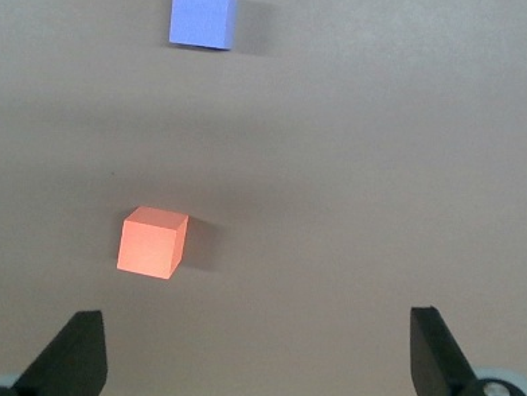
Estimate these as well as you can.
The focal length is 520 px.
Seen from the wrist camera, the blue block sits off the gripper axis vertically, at 13.7 cm up.
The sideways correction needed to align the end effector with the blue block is 8.0 cm to the left.
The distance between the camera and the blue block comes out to 55.5 cm.
